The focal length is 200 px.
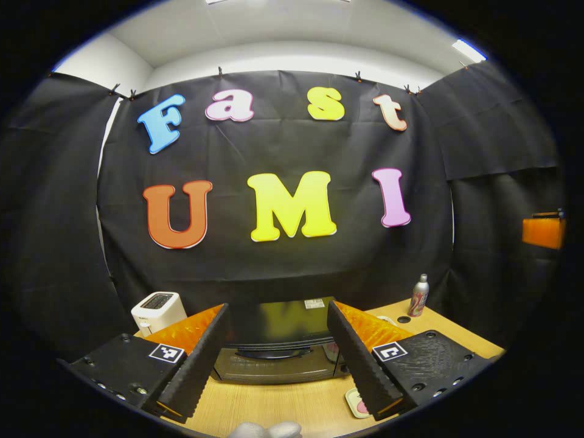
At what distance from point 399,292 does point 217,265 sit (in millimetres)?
814

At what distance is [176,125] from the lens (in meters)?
0.663

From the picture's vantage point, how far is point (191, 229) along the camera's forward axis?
0.655 m

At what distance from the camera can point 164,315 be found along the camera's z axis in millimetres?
385

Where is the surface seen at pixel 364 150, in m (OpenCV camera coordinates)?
(0.326, -0.348, 0.780)

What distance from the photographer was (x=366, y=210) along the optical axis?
75.7 centimetres

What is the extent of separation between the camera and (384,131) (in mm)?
788

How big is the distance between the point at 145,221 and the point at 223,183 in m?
0.370

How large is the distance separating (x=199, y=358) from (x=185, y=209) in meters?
0.708

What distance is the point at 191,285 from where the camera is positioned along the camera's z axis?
62.5cm

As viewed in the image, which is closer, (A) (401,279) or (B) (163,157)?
(B) (163,157)

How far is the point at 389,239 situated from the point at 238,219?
24.45 inches

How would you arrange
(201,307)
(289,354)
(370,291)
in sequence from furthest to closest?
(370,291), (201,307), (289,354)

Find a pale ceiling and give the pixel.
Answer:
(283, 27)

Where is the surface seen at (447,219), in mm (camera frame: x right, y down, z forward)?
(795, -5, 755)

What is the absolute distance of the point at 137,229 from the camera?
1.942 feet

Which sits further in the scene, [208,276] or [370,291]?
[370,291]

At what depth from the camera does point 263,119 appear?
2.370 feet
